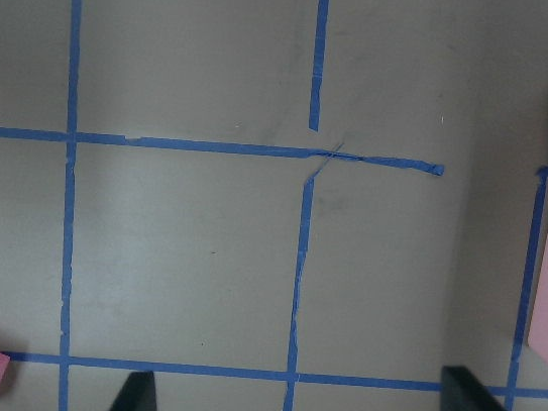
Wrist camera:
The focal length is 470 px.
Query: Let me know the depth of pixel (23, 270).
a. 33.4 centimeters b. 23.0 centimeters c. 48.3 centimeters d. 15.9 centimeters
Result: c
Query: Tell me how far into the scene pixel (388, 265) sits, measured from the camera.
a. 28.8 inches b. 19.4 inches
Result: b
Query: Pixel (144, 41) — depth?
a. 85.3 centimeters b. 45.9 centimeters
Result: b
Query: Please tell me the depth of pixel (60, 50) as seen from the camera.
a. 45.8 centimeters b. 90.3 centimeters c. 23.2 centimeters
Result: a
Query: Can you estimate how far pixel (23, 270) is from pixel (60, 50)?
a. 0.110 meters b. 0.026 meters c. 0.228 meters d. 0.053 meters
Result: c
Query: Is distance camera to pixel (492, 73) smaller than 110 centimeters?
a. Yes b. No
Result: a
